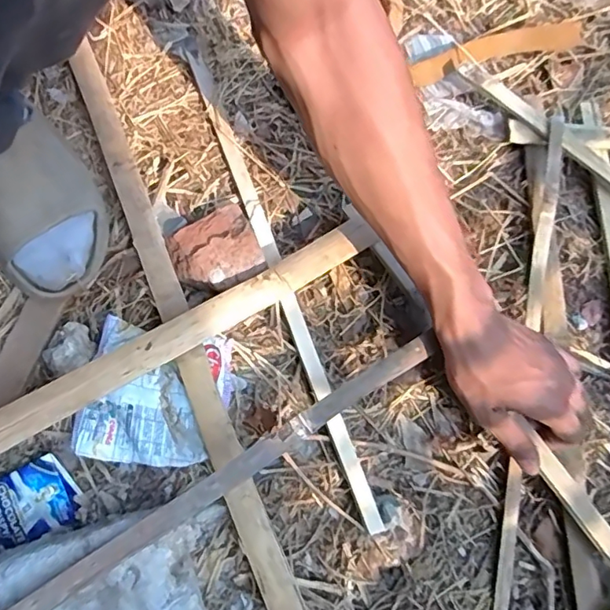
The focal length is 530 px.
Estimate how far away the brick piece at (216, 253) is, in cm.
48.8
